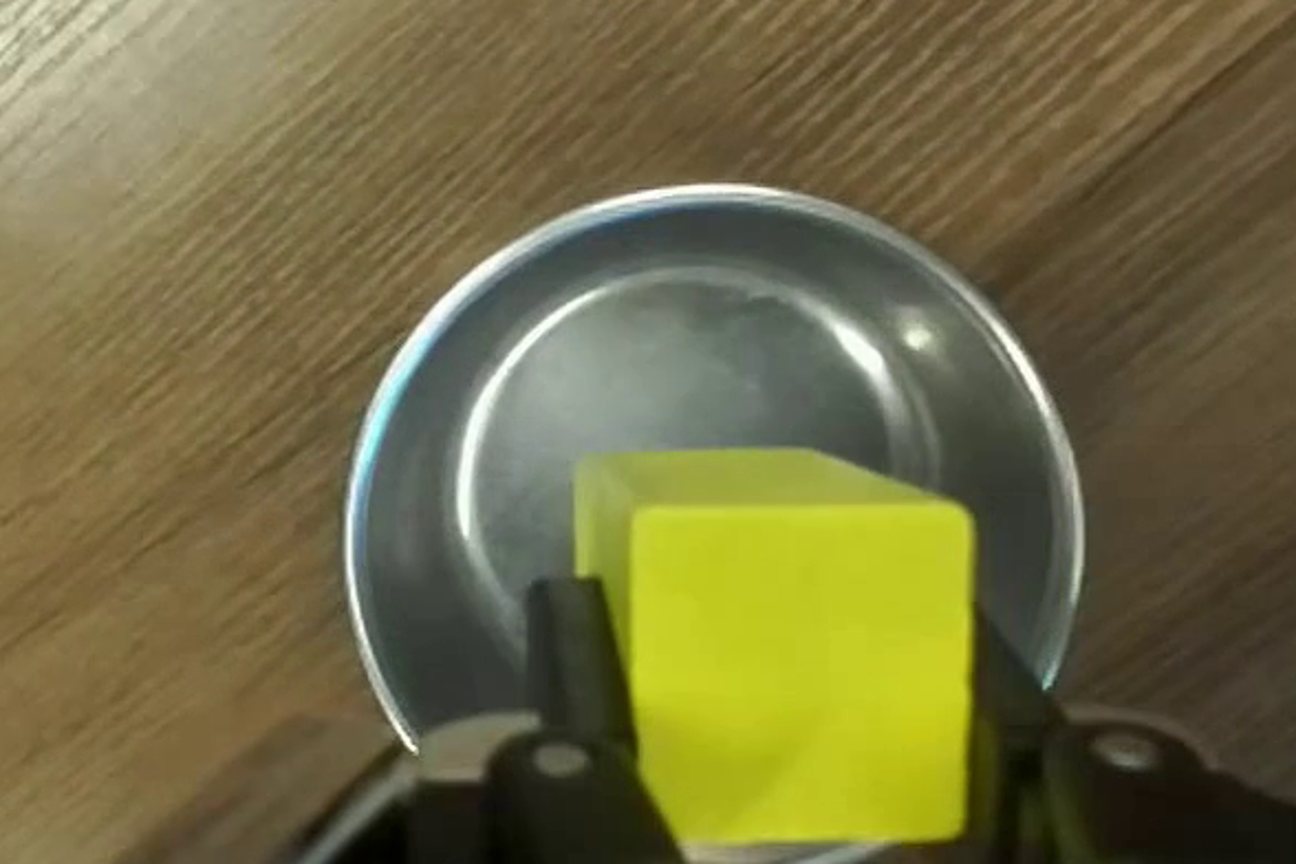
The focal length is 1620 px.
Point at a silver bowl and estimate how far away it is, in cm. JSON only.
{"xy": [690, 358], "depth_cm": 30.2}
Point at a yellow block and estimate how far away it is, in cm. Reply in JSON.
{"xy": [798, 682], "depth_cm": 14.9}
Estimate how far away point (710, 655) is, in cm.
14.9
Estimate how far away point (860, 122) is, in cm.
29.4
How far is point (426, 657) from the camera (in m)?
0.288
